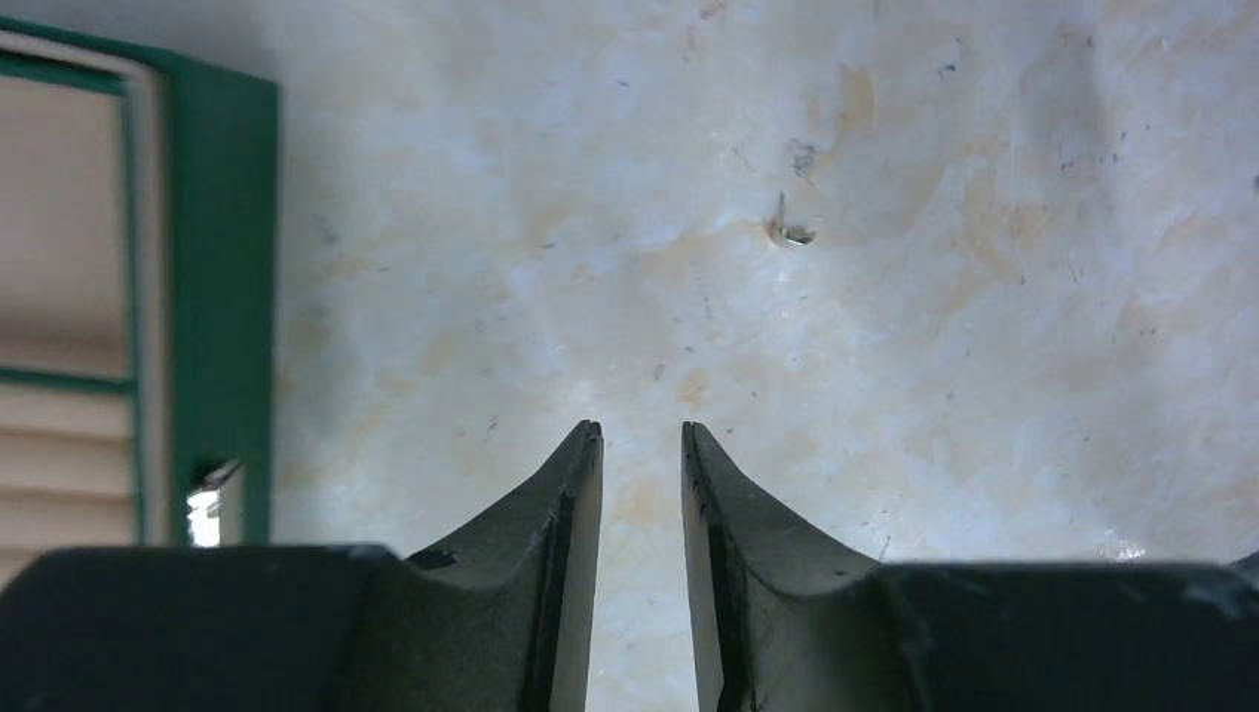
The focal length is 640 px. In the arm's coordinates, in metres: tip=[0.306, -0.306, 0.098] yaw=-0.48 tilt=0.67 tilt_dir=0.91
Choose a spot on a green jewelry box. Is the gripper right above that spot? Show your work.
Green jewelry box: pixel (137, 129)
Spot straight below the gripper: (609, 365)
Offset right in the picture ≈ -0.103 m
Offset up in the picture ≈ 0.067 m
Picture right, in the arm's axes = (cos(yaw), sin(yaw)) = (cos(-0.48), sin(-0.48)) = (0.887, -0.462)
Picture up, in the arm's axes = (-sin(yaw), cos(yaw)) = (0.462, 0.887)
Move = offset right × picture right + offset up × picture up = -0.103 × (0.887, -0.462) + 0.067 × (0.462, 0.887) = (-0.060, 0.107) m
Target = tip + move = (0.306, -0.306) + (-0.060, 0.107) = (0.246, -0.199) m
Distance to move = √((-0.060)² + 0.107²) = 0.123 m
Lined up (within 0.02 m)? 0.123 ≥ 0.02, so no
